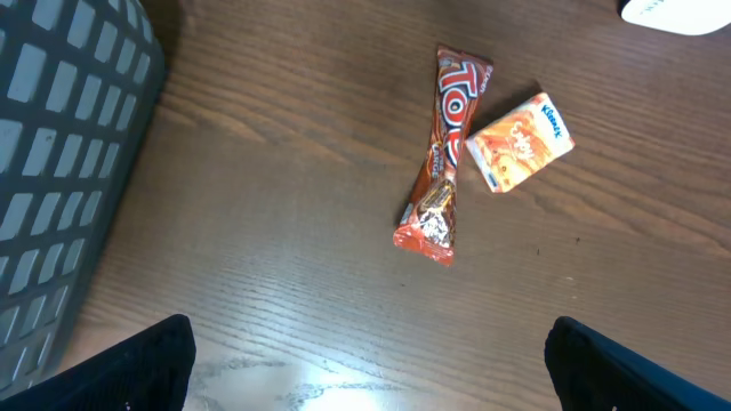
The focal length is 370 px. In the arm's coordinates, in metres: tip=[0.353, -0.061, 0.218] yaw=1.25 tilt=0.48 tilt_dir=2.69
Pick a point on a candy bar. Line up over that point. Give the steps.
Candy bar: at (441, 171)
Spot straight below the gripper: (348, 249)
Offset right in the image ≈ 0.075 m
Offset up in the image ≈ 0.066 m
Image right, in the arm's axes = (cos(yaw), sin(yaw)) = (cos(1.25), sin(1.25)) = (0.315, 0.949)
Image up, in the arm's axes = (-sin(yaw), cos(yaw)) = (-0.949, 0.315)
Move = offset right × image right + offset up × image up = 0.075 × (0.315, 0.949) + 0.066 × (-0.949, 0.315) = (-0.039, 0.092) m
Target = tip + move = (0.353, -0.061) + (-0.039, 0.092) = (0.314, 0.031) m
Distance to move = √((-0.039)² + 0.092²) = 0.100 m
Already lined up (within 0.02 m)? 0.100 ≥ 0.02, so no
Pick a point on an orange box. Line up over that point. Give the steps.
Orange box: at (520, 142)
Spot straight below the gripper: (348, 249)
Offset right in the image ≈ 0.136 m
Offset up in the image ≈ 0.091 m
Image right, in the arm's axes = (cos(yaw), sin(yaw)) = (cos(1.25), sin(1.25)) = (0.315, 0.949)
Image up, in the arm's axes = (-sin(yaw), cos(yaw)) = (-0.949, 0.315)
Move = offset right × image right + offset up × image up = 0.136 × (0.315, 0.949) + 0.091 × (-0.949, 0.315) = (-0.044, 0.158) m
Target = tip + move = (0.353, -0.061) + (-0.044, 0.158) = (0.309, 0.097) m
Distance to move = √((-0.044)² + 0.158²) = 0.164 m
Already lined up (within 0.02 m)? 0.164 ≥ 0.02, so no
